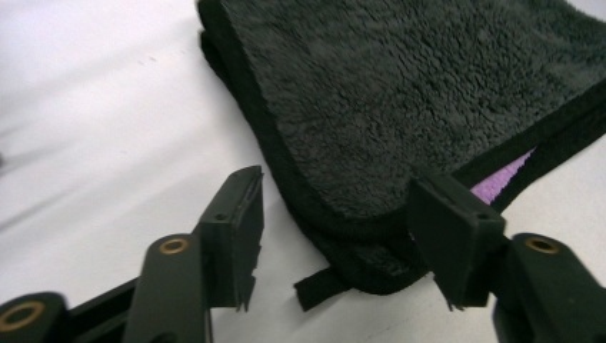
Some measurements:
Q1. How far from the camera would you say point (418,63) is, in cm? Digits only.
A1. 15.3

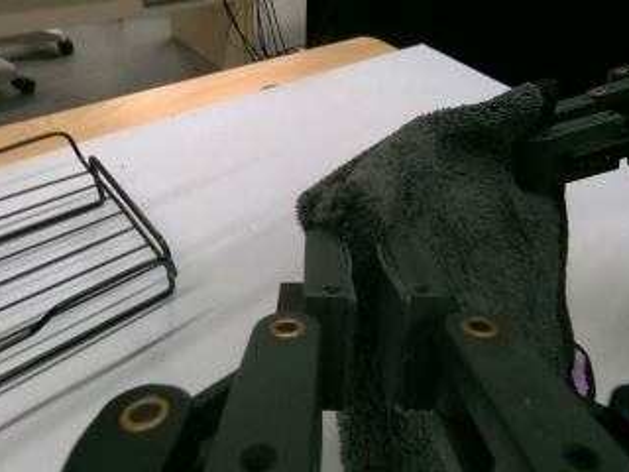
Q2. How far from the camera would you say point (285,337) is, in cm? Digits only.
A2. 6.7

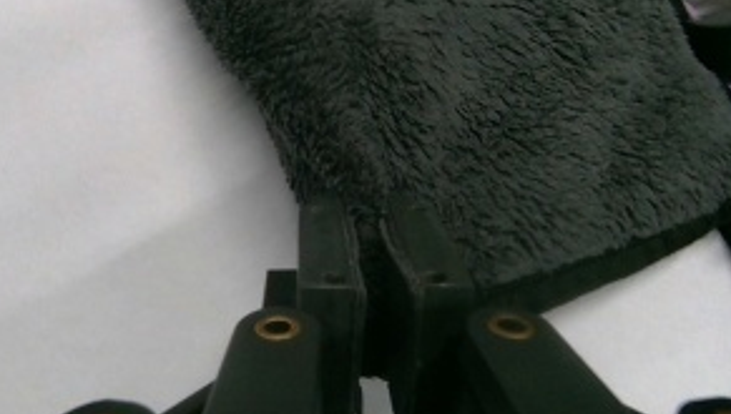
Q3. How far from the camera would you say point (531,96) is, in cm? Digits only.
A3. 14.3

